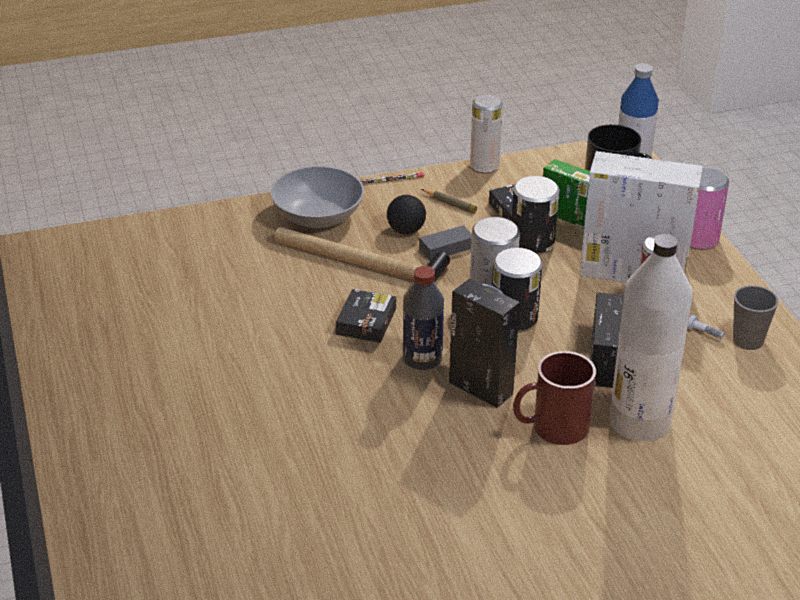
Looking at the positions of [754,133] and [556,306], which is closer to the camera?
[556,306]

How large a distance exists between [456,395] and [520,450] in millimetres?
143

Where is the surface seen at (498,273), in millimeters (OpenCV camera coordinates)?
(147, -40, 2167)

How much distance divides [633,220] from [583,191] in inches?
6.89

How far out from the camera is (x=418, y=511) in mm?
1915

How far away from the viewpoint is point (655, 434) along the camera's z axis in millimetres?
2021

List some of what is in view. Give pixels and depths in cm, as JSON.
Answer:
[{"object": "block", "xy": [446, 242], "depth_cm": 236.7}, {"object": "can", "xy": [486, 133], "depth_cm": 252.5}]

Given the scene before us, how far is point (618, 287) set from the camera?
91.00 inches

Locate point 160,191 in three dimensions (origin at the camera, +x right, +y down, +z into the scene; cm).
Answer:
(-68.4, -31.0, 413.9)

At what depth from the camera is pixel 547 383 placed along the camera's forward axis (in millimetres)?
1967

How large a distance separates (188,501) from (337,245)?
1.920ft

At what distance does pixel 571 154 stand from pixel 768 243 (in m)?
1.494

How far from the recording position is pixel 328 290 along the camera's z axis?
230.0 centimetres

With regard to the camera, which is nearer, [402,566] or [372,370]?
[402,566]

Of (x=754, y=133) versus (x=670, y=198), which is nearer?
(x=670, y=198)

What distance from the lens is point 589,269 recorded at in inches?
91.47

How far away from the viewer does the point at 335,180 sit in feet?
8.207

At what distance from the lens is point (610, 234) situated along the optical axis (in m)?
2.274
